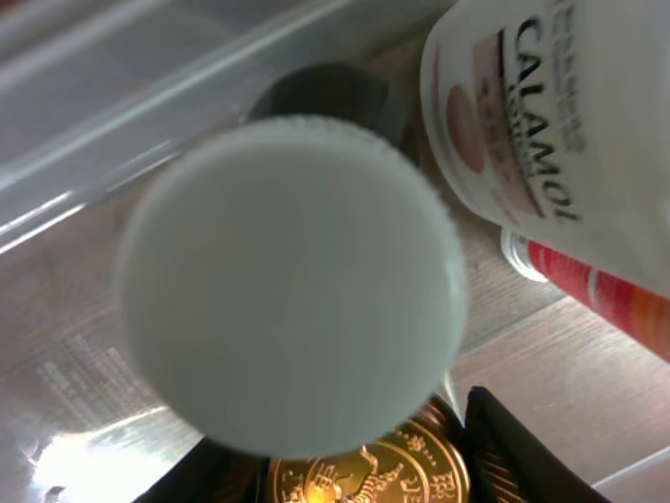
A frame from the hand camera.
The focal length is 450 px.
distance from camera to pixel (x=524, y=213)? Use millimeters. 89 mm
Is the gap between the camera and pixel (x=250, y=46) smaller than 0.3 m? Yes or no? yes
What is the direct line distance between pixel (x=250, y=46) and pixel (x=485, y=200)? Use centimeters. 8.7 cm
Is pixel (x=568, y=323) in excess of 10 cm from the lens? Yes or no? yes
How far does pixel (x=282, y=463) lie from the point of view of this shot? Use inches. 3.1 in
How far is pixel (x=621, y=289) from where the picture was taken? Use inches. 3.7 in
